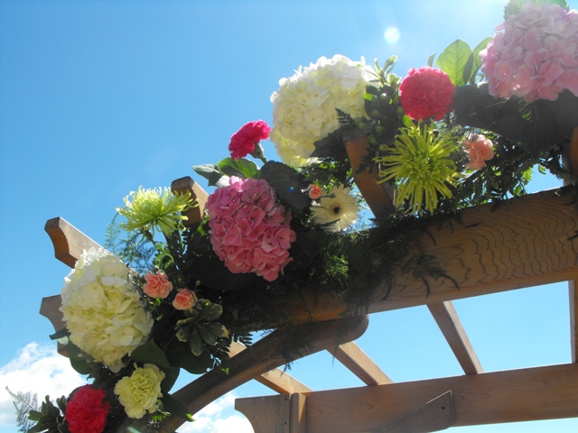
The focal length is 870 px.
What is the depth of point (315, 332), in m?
1.33
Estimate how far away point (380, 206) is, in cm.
127.4
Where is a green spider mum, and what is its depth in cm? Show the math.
Pixel: (421, 167)
Edges: (419, 212), (421, 124)
Span in the image = √((421 - 419)² + (212 - 124)²) = 88 px
Physical span ≈ 11.7 cm
Distance = focal length × physical span / span in the image = 870 × 11.7 / 88 = 115.7 cm
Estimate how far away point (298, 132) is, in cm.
124.1
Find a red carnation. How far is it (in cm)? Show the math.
Pixel: (426, 93)
Edges: (399, 89), (452, 96)
Span in the image = √((452 - 399)² + (96 - 89)²) = 53 px
Physical span ≈ 7.2 cm
Distance = focal length × physical span / span in the image = 870 × 7.2 / 53 = 118.2 cm
